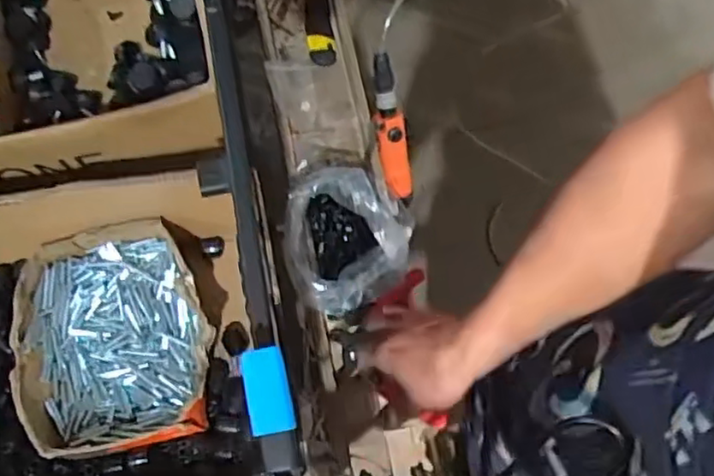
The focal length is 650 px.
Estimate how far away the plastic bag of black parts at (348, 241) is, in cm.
78.4
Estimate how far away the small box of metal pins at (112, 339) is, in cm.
58.7
